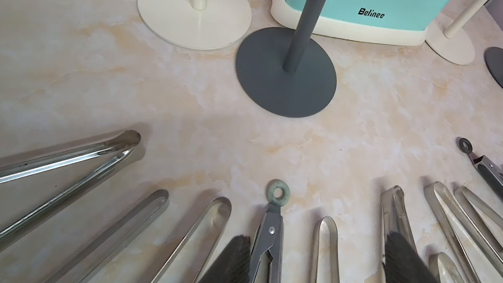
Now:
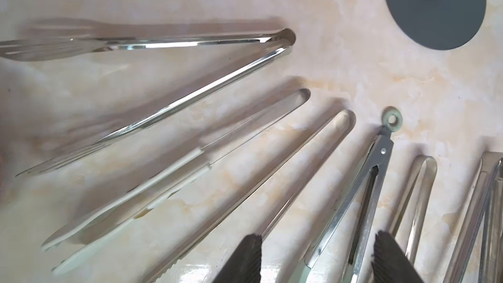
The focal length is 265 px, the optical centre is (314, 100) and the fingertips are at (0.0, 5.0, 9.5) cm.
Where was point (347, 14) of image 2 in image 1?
[208, 104]
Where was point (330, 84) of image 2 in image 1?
[198, 177]
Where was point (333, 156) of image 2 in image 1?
[211, 261]
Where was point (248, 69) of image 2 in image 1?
[77, 189]
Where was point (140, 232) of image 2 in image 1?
out of view
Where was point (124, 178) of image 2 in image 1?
out of view
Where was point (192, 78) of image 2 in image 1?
out of view
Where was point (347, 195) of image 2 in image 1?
out of view
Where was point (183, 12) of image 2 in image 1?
out of view
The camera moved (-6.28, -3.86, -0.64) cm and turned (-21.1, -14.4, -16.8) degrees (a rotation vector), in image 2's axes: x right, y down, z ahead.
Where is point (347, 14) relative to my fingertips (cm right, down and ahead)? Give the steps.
Same point in image 1: (208, 104)
Lens distortion: small
Without the rotation = (208, 104) rotated by (21.1, 14.4, 16.8) degrees = (292, -16)
Shift in x = 292 - 347 = -55 px
Pixels from centre = 292 - 314 = -22 px
Depth = (focal length · move right - pixels from centre · move ahead) / shift = (265 · (-6.28) - (-22) · (-0.64)) / (-55) = (-1664.2 - 14.08) / (-55) = -1678.28 / (-55) = 30.5 cm
Right of the camera ≈ 3.8 cm
Down from the camera ≈ -9.2 cm
Offset = (right, down, depth) - fingertips = (3.8, -9.2, 30.5) - (0.0, 5.0, 9.5) = (3.8, -14.2, 21.0) cm
If I closed now, would that point be between the fingertips? no
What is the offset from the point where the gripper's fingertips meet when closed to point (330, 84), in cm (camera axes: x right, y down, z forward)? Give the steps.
Same point in image 1: (198, 177)
Lens distortion: small
Without the rotation = (198, 177) rotated by (21.1, 14.4, 16.8) degrees = (270, 52)
Shift in x = 270 - 330 = -60 px
Pixels from centre = 270 - 314 = -44 px
Depth = (focal length · move right - pixels from centre · move ahead) / shift = (265 · (-6.28) - (-44) · (-0.64)) / (-60) = (-1664.2 - 28.16) / (-60) = -1692.36 / (-60) = 28.2 cm
Right of the camera = (x - centre x) · depth / focal length = (330 - 314) · 28.2 / 265 = 1.7 cm
Down from the camera = (y - centre y) · depth / focal length = (84 - 100) · 28.2 / 265 = -1.7 cm
Offset = (right, down, depth) - fingertips = (1.7, -1.7, 28.2) - (0.0, 5.0, 9.5) = (1.7, -6.7, 18.7) cm
If I closed now, would that point be between the fingertips? no
